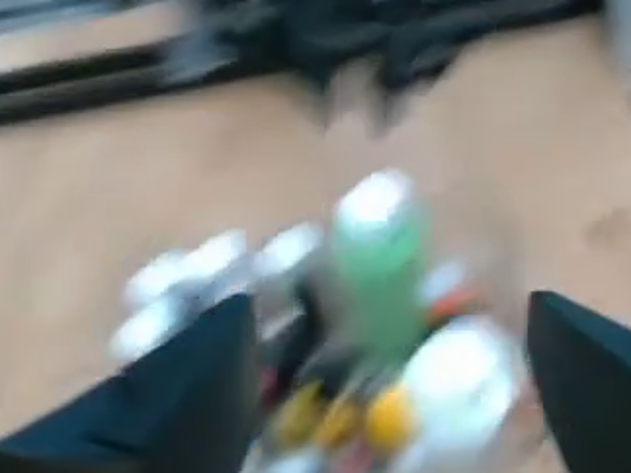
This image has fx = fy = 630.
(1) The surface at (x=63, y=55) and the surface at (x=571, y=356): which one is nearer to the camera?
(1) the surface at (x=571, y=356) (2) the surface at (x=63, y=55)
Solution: 1
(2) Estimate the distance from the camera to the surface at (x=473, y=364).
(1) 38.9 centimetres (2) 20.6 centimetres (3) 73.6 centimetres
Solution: 1
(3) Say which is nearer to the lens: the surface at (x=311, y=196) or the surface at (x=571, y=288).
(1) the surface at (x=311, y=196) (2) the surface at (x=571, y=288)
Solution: 2
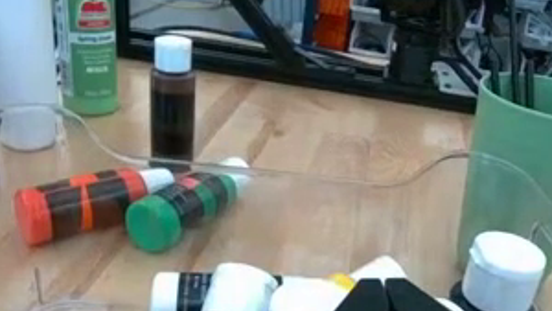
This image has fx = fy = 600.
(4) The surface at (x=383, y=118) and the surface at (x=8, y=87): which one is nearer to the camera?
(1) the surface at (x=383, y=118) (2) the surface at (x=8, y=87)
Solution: 2
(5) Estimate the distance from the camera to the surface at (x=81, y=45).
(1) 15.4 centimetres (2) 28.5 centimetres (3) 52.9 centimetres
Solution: 3
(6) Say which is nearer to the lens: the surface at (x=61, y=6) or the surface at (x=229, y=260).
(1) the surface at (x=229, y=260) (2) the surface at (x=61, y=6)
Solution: 1
